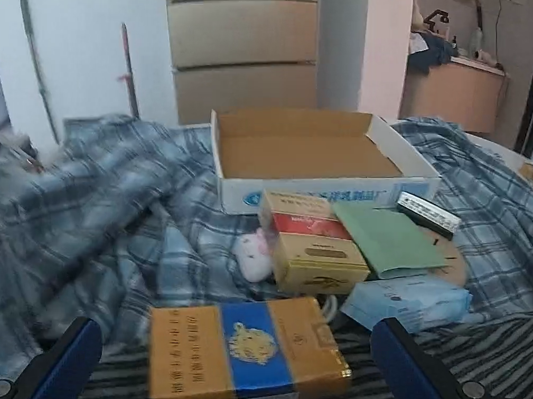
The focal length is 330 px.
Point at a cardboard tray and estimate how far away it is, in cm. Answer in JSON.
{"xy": [316, 159], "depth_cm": 39.9}
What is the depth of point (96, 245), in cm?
24.6
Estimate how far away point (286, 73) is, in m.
1.081
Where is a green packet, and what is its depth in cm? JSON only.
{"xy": [391, 242], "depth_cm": 22.4}
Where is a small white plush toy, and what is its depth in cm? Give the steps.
Position in the image: (253, 253)
Edges: (245, 233), (263, 281)
Size in pixels = √((263 - 245)² + (281 - 233)²) = 51 px
True size ≈ 4.0 cm
Depth = focal length × true size / size in pixels = 330 × 4.0 / 51 = 25.9 cm
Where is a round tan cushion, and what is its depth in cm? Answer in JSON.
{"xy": [452, 263], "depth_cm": 23.2}
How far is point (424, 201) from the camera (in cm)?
26.5
